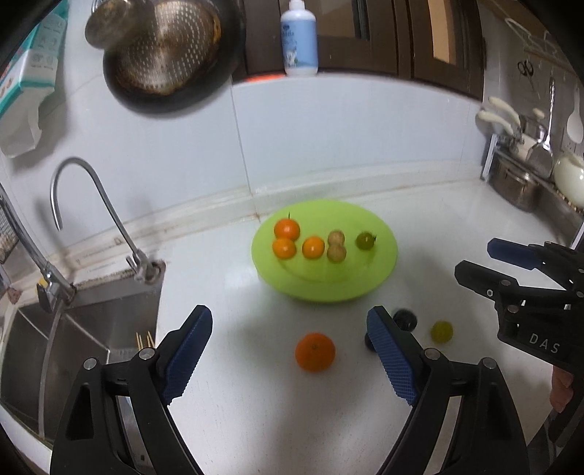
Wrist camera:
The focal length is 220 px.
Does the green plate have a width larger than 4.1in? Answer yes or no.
yes
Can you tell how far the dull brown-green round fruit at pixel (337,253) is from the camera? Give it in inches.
11.8in
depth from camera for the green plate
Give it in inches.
11.6in
